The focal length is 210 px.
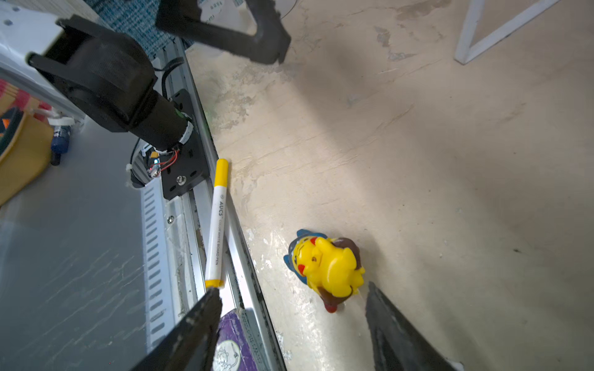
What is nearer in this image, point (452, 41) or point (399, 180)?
point (399, 180)

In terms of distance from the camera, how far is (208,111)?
336 mm

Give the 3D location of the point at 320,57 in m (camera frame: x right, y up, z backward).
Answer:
(0.037, 0.160, -0.285)

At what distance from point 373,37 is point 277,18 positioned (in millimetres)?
221

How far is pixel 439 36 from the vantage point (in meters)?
0.228

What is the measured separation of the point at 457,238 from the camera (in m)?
0.156

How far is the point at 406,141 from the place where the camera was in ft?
0.648

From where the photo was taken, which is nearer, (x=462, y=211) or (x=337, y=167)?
(x=462, y=211)

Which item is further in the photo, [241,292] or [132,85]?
[132,85]

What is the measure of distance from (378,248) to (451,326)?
0.062 meters

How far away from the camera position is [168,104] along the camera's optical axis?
289 millimetres

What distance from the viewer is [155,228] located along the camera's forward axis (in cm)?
27.6

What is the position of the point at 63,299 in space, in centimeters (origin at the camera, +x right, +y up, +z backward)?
(-31.8, -15.1, -28.8)

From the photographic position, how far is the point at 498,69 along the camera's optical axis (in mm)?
191

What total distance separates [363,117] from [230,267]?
0.681ft

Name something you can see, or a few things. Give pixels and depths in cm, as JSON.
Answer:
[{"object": "toy", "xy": [327, 267], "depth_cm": 14.0}]

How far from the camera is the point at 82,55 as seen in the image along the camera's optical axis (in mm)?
203

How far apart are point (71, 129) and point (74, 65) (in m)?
0.441
